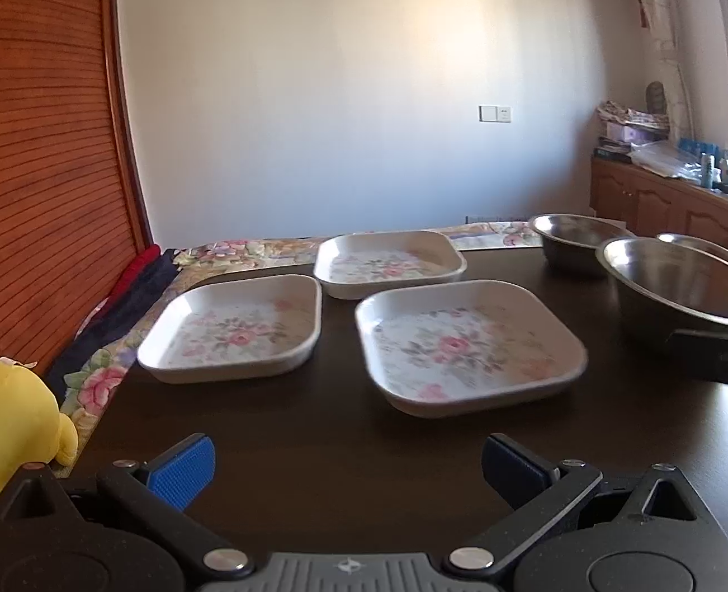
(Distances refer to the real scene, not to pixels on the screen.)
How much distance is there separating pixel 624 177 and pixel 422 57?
114.2 centimetres

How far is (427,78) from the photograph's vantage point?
73.10 inches

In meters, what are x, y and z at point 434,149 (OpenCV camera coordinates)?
(0.353, -0.747, 2.002)

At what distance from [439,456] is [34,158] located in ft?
3.158

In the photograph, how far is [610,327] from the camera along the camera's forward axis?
1.016 feet

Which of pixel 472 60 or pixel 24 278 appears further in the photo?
pixel 472 60

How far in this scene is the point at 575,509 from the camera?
7.0 cm

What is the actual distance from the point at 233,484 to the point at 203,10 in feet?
7.451

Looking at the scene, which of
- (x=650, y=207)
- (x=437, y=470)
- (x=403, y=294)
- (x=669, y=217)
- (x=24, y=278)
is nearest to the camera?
(x=437, y=470)

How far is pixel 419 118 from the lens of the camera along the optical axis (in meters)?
1.941

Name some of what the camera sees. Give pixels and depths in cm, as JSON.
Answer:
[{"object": "dark table", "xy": [348, 440], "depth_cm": 22.1}]

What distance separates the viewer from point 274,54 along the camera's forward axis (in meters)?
1.783

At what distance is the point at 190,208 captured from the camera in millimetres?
2086

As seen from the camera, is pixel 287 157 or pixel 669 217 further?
pixel 287 157

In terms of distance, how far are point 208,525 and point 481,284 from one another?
0.907 ft

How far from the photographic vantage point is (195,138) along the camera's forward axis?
1.935 m

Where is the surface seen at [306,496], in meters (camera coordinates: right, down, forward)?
(-0.028, 0.098, 0.187)

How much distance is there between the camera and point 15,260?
0.609m
